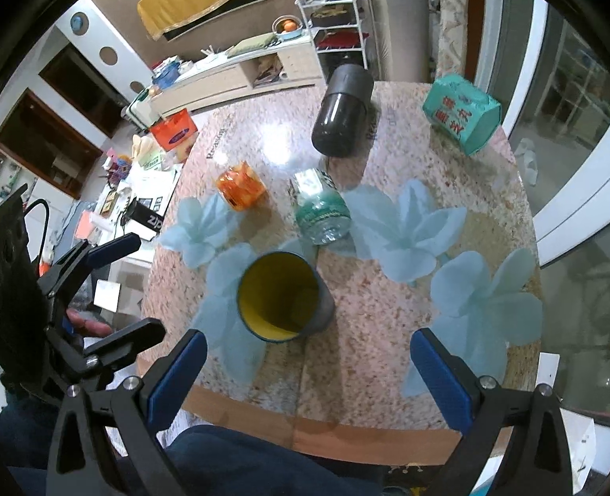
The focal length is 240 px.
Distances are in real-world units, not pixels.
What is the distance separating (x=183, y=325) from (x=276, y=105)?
0.463m

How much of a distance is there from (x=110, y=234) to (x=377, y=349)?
1.352 meters

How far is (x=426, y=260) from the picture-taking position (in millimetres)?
277

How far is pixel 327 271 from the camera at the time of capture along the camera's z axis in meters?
0.308

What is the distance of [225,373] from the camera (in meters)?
0.298

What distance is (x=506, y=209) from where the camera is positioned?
0.261 m

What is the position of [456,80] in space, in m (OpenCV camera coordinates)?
(0.219, -0.250, 0.242)

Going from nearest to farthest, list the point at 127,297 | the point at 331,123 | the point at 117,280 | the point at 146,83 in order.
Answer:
the point at 331,123
the point at 127,297
the point at 117,280
the point at 146,83

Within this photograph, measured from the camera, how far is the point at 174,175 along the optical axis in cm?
87.0

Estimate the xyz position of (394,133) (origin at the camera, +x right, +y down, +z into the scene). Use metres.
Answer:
(0.145, -0.190, 0.352)

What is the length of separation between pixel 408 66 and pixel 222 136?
1.386 meters

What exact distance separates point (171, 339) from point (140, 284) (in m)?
1.363

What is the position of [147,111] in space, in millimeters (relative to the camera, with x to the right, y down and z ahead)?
(-1702, -1499, 1912)

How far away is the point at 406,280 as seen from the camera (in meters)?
0.276

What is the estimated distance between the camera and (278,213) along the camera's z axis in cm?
35.8

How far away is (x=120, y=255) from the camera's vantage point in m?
0.172

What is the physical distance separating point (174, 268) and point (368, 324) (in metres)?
0.328

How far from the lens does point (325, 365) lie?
0.269m

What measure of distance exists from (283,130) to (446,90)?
29.5 centimetres

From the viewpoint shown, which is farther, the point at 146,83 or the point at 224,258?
the point at 146,83

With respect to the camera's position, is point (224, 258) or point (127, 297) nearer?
point (224, 258)

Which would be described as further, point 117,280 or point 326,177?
point 117,280

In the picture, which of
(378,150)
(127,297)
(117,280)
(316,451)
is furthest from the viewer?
(117,280)
